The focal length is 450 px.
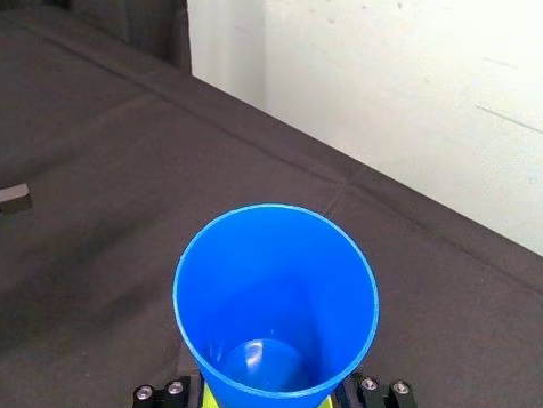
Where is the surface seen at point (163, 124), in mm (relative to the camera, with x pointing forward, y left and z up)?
(484, 118, 87)

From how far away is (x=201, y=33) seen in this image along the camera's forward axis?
35.64 inches

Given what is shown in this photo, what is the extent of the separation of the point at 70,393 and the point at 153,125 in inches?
11.43

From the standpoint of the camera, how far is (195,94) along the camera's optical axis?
52.6 cm

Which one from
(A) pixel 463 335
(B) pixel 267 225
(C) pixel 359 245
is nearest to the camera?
(B) pixel 267 225

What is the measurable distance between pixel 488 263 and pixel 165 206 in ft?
0.906

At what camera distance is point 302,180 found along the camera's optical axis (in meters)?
0.434

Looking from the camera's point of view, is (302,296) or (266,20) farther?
(266,20)

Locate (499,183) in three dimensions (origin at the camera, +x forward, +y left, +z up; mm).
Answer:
(663, -324, 29)

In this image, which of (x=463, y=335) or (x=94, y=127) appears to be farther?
(x=94, y=127)

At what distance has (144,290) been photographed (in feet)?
1.107

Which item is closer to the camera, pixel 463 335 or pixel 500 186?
pixel 463 335

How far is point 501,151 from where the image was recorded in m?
0.635

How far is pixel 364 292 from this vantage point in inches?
5.88

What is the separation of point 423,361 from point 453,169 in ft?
1.473

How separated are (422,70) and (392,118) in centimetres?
9.4

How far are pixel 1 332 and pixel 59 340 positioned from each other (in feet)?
0.143

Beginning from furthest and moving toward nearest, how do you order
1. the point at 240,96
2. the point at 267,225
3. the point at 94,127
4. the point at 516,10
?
the point at 240,96 > the point at 516,10 > the point at 94,127 > the point at 267,225

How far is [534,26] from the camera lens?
532mm

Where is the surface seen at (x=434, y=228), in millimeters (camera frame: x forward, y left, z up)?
(400, -140, -21)

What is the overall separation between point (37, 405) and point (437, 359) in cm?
26.7

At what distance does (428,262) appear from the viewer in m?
0.374

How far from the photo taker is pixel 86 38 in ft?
2.003
